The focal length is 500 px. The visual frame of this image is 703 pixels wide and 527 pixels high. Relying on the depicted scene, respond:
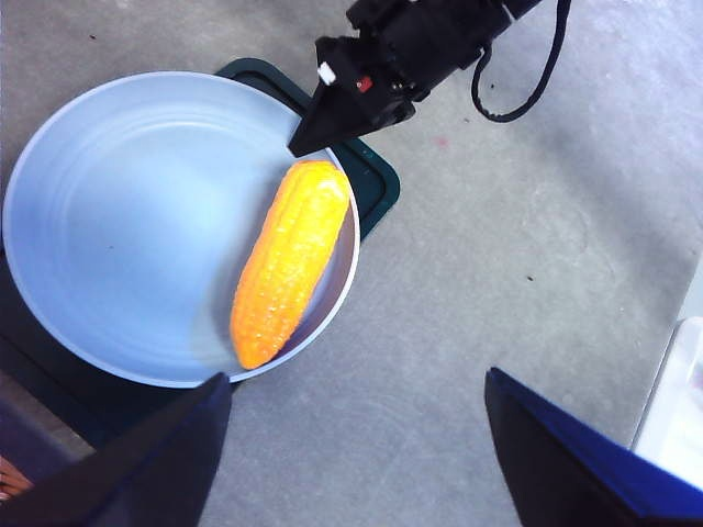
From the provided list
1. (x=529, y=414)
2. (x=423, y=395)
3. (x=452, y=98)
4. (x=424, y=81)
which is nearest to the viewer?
(x=529, y=414)

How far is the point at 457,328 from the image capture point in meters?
0.364

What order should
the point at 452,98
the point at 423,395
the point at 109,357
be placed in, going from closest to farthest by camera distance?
the point at 109,357
the point at 423,395
the point at 452,98

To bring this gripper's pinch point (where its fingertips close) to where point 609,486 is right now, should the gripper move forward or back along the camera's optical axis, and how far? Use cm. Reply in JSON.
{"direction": "back", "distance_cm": 5.0}

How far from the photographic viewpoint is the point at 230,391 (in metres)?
0.123

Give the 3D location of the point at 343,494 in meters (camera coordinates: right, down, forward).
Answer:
(-0.010, 0.139, 0.302)

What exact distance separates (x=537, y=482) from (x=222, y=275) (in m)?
0.263

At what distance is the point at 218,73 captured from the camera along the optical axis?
0.378 m

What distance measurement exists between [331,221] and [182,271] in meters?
0.101

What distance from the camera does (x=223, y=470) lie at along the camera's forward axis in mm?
288

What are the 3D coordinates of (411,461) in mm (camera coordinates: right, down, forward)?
(33, 127, 320)

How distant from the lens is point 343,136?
320 millimetres

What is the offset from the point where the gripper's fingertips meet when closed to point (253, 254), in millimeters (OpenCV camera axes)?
(-66, -36, 179)

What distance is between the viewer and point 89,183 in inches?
12.40

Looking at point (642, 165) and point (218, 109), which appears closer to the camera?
point (218, 109)

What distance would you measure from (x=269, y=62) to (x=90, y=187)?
0.173 m

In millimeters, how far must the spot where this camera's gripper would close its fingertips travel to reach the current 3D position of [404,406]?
221

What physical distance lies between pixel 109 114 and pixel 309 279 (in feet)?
0.555

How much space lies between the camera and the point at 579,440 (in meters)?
0.086

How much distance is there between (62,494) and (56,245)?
0.851 ft

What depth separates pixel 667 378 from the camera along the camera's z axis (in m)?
0.403

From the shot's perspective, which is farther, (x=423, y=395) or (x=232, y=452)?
(x=423, y=395)

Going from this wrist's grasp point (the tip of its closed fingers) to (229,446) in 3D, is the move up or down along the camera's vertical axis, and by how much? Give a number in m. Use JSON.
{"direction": "down", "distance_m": 0.077}

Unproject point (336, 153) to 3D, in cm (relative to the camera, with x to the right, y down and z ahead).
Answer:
(-1.8, -8.6, 38.6)

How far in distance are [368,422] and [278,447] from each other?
59mm

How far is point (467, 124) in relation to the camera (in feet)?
1.443

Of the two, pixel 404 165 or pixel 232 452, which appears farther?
pixel 404 165
